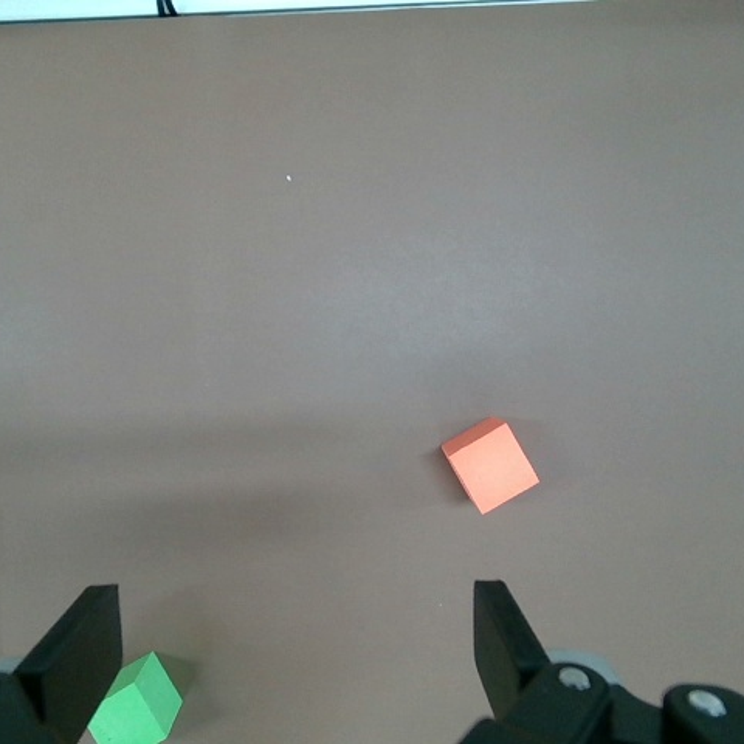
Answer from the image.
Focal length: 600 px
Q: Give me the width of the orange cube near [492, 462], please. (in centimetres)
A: Best guess: 6.3 cm.
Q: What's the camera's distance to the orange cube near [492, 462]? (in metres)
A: Its depth is about 0.539 m.
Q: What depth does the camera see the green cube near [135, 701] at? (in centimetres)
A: I'd say 55.0 cm.
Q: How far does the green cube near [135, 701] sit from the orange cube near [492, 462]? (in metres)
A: About 0.395 m, straight-line.
